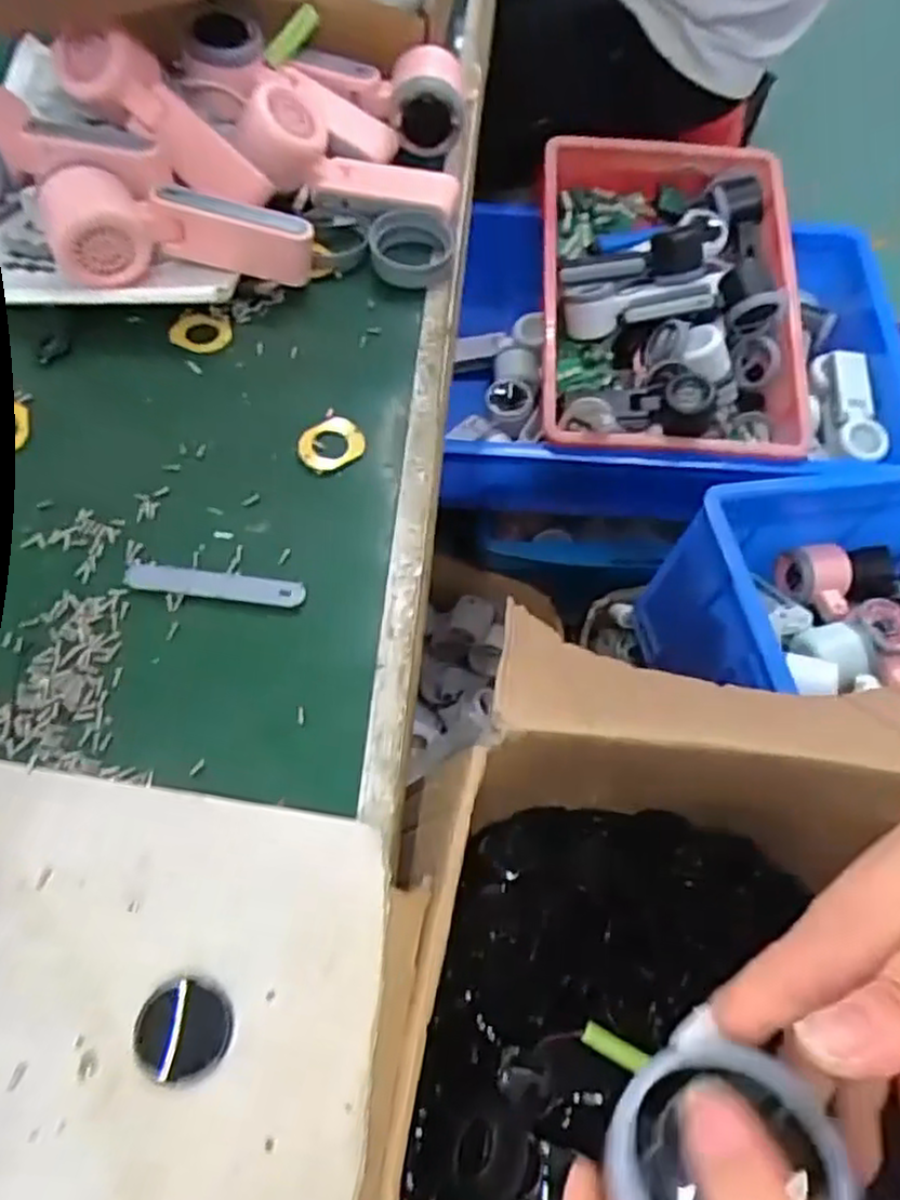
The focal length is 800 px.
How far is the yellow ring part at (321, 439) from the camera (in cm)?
48.4
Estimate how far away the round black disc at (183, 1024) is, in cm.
32.6
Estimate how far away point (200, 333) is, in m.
0.519
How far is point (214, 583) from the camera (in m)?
0.430
